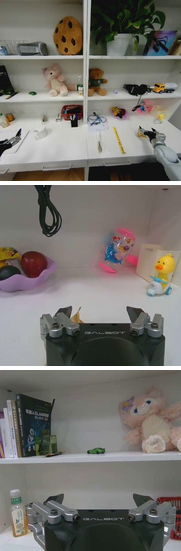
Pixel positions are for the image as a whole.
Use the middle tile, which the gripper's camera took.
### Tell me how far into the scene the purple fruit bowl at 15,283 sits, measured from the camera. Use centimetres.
35.2 centimetres

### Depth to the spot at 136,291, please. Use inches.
17.8 inches

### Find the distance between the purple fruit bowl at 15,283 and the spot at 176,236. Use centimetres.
53.8 centimetres

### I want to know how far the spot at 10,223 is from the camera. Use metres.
0.474 metres

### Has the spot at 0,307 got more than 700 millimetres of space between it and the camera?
no

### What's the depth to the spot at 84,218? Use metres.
0.544 metres

